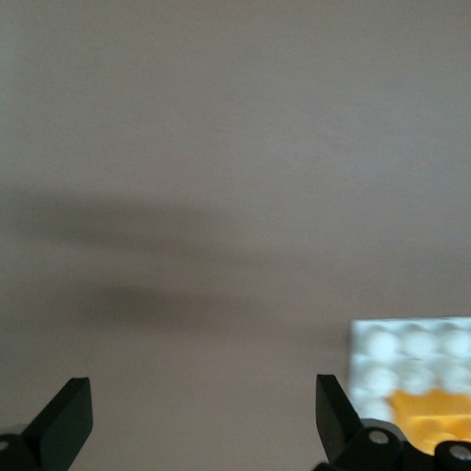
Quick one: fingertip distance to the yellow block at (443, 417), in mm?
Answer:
235
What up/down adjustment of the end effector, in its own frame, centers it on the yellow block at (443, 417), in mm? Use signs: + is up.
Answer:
-89
